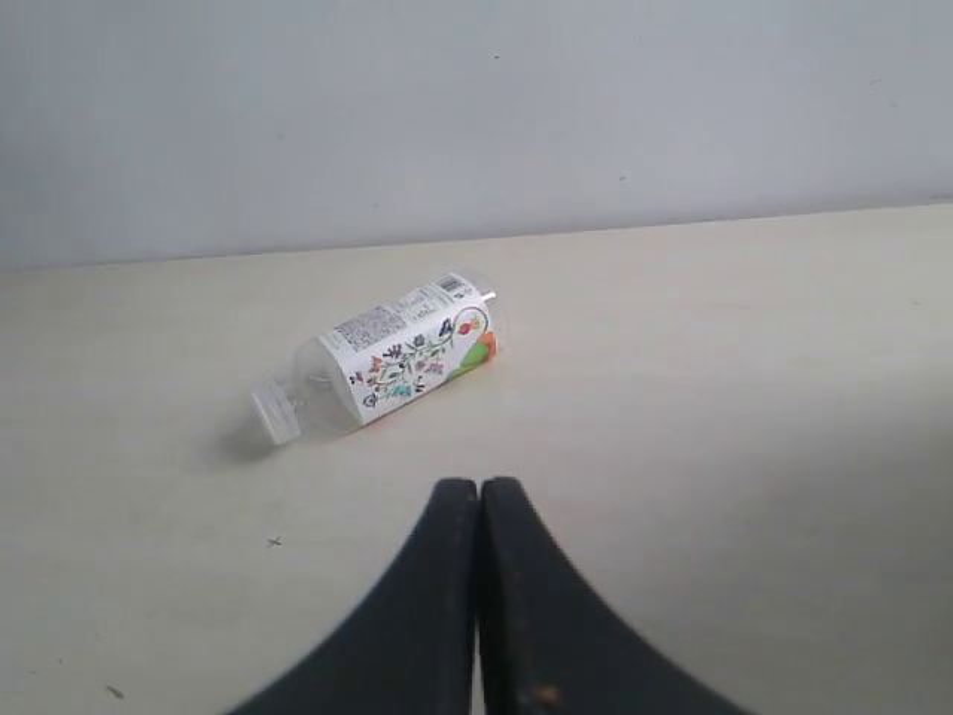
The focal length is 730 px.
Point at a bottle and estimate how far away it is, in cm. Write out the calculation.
Pixel: (390, 365)
Opposite edges: (349, 319), (394, 409)
Size in pixels = √((394 - 349)² + (409 - 319)²) = 101 px
Physical size ≈ 7.1 cm
Depth = focal length · physical size / size in pixels = 730 · 7.1 / 101 = 51.3 cm
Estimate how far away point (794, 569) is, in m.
0.35
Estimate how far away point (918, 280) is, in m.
0.52
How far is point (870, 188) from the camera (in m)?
0.62
